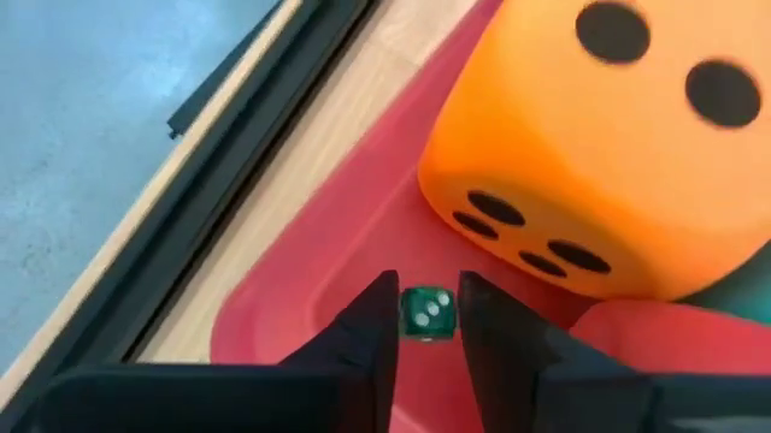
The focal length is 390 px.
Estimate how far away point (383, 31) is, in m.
0.169
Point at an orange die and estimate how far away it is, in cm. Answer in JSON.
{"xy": [601, 144], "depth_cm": 7.8}
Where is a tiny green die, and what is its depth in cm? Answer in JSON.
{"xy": [424, 316], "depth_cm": 9.6}
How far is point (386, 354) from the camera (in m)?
0.072
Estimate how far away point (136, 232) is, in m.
0.146
